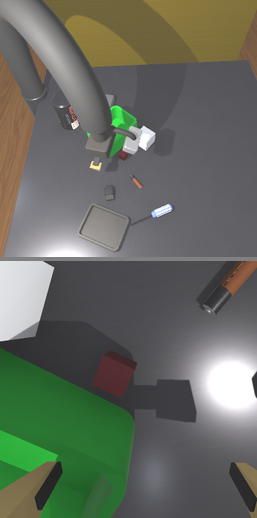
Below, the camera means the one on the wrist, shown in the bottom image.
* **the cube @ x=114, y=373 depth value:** 116 mm
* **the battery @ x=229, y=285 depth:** 101 mm
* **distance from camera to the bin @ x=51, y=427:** 95 mm
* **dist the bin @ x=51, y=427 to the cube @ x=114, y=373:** 45 mm
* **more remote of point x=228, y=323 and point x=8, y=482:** point x=8, y=482
